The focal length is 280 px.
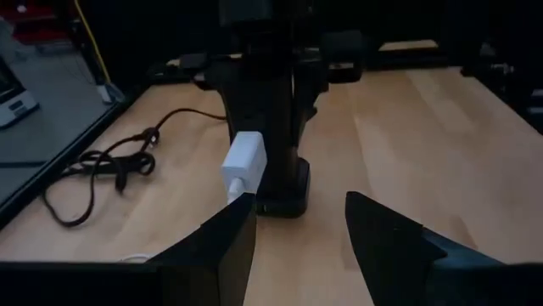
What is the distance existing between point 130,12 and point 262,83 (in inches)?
44.96

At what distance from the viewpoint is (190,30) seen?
103.6 centimetres

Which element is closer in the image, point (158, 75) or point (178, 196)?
point (178, 196)

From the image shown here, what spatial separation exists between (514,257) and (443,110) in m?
0.27

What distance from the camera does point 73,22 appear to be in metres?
2.17

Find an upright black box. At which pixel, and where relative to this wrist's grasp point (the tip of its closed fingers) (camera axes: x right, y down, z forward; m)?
(276,127), offset (-0.008, -0.044, 0.138)

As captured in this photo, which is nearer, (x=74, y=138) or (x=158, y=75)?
(x=74, y=138)

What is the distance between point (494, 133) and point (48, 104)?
11.754ft

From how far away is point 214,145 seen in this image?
453mm

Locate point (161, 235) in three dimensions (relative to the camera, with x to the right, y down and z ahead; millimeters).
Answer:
(-132, 93, 322)

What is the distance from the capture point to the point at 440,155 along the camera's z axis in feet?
1.23

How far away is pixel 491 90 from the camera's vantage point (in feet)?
1.62

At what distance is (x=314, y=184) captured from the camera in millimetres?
359

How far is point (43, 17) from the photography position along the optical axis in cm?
330.9

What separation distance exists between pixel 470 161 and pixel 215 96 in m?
0.47

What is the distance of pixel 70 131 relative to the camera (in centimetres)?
229.8

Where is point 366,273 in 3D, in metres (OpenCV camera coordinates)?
(0.030, 0.038, 0.088)

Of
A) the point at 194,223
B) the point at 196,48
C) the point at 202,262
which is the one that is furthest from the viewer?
the point at 196,48
